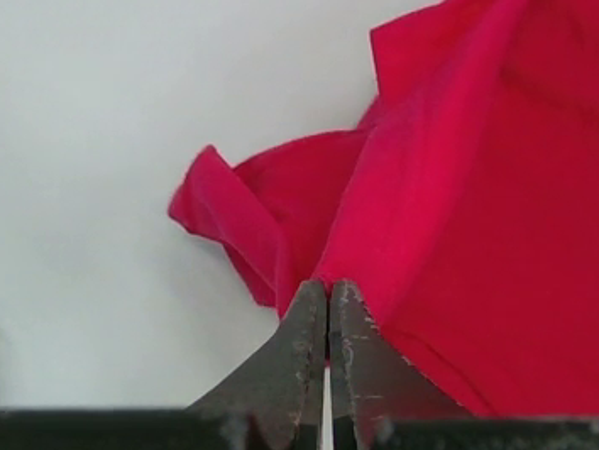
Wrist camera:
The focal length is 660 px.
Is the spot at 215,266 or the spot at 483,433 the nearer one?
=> The spot at 483,433
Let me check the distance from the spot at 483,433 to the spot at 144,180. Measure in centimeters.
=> Approximately 37.3 cm
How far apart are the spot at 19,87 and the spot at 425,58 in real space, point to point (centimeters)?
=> Approximately 27.7 cm
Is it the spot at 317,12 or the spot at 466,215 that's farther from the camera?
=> The spot at 317,12
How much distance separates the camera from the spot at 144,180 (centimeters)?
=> Approximately 39.1 cm
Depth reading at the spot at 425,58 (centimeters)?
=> Approximately 30.0 cm
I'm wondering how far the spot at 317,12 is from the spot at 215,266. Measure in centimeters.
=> Approximately 17.2 cm
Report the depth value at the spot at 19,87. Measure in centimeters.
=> Approximately 43.9 cm
